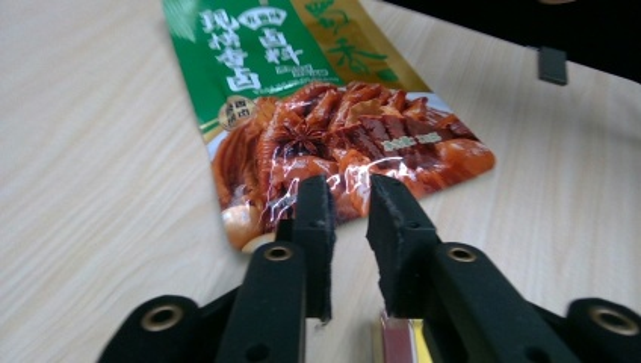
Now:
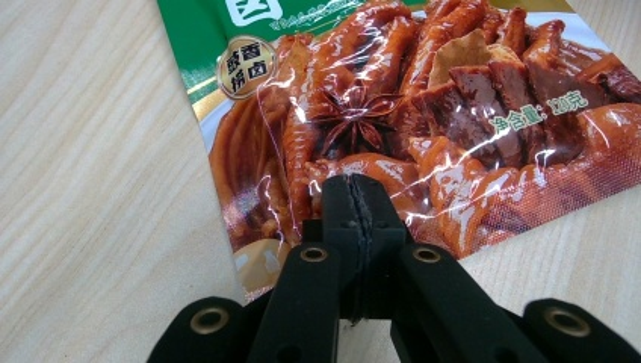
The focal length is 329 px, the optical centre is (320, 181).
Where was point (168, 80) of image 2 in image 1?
[187, 122]
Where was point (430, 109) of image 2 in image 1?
[346, 136]
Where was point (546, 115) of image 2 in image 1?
[415, 142]
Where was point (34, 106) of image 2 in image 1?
[100, 135]
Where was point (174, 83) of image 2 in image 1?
[191, 123]
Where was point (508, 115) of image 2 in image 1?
[392, 140]
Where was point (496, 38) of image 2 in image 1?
[387, 103]
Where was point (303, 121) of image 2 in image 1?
[269, 139]
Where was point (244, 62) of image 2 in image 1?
[235, 109]
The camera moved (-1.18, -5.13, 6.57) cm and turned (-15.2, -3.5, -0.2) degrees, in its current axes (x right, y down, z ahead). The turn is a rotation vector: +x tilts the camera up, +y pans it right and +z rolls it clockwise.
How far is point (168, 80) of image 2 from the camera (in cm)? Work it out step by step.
Same point in image 1: (187, 122)
Lens distortion: small
With the camera's turn undone = (187, 122) rotated by (15.2, 3.5, 0.2) degrees = (200, 27)
Parallax in y = 27 - 80 = -53 px
Pixels from centre = 27 - 181 = -154 px
Depth = (focal length * move down - pixels from centre * move ahead) / parallax = (329 * (-5.13) - (-154) * 6.57) / (-53) = (-1687.77 - (-1011.78)) / (-53) = -675.99 / (-53) = 12.8 cm
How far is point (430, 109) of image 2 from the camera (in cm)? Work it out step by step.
Same point in image 1: (346, 136)
Lens distortion: small
With the camera's turn undone = (346, 136) rotated by (15.2, 3.5, 0.2) degrees = (370, 41)
Parallax in y = 41 - 109 = -68 px
Pixels from centre = 41 - 181 = -140 px
Depth = (focal length * move down - pixels from centre * move ahead) / parallax = (329 * (-5.13) - (-140) * 6.57) / (-68) = (-1687.77 - (-919.8)) / (-68) = -767.97 / (-68) = 11.3 cm
